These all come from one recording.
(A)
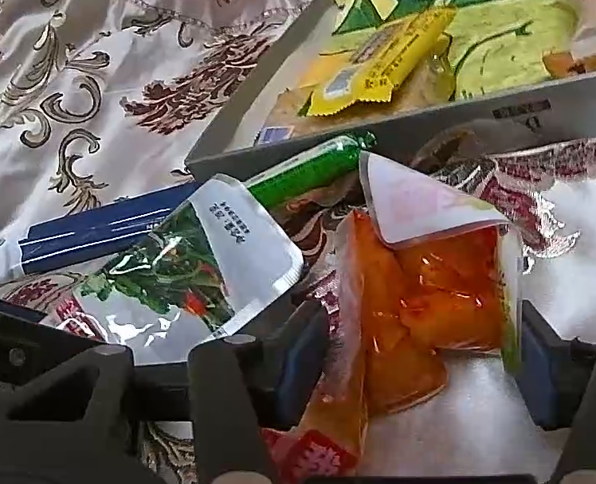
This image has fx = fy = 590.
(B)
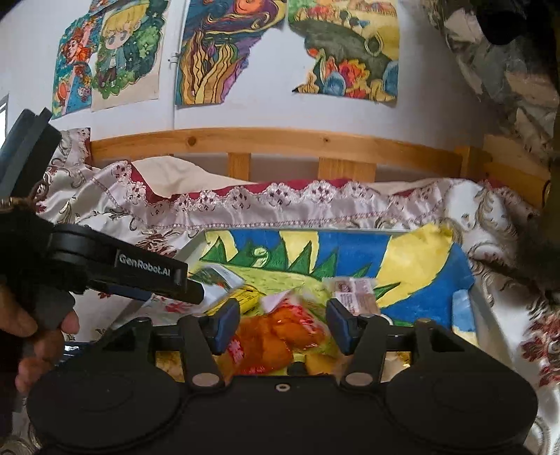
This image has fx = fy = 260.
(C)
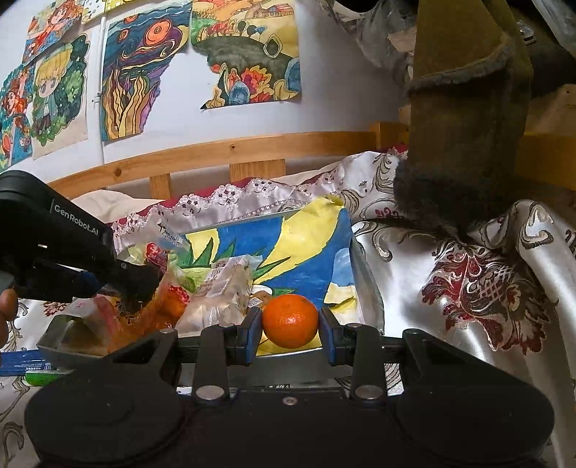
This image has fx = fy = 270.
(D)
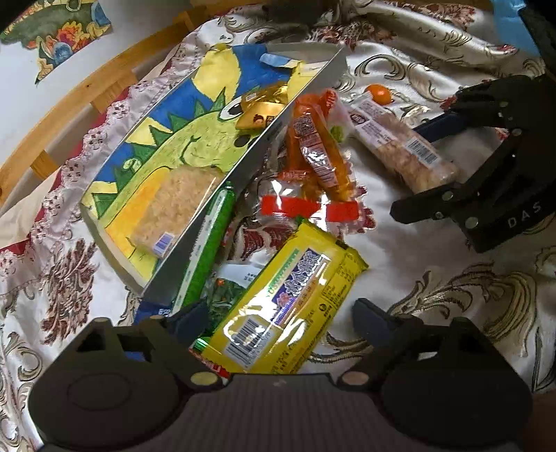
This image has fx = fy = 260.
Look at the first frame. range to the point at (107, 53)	54 centimeters
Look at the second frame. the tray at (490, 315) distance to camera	17 centimeters
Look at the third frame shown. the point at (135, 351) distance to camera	7 centimeters
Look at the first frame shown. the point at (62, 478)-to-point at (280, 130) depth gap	25 centimeters
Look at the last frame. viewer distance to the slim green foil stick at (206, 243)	18 centimeters
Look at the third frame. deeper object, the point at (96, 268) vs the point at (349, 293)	the point at (349, 293)
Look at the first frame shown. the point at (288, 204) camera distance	27 centimeters
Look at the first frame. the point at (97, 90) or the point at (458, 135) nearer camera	the point at (458, 135)
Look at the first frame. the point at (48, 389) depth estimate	8 centimeters
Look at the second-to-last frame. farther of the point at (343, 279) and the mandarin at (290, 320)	the point at (343, 279)
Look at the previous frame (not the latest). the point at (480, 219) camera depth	22 centimeters
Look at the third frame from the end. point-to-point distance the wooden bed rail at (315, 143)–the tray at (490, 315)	43 centimeters
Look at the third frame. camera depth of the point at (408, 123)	52 centimeters
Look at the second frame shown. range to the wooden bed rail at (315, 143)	49 centimeters
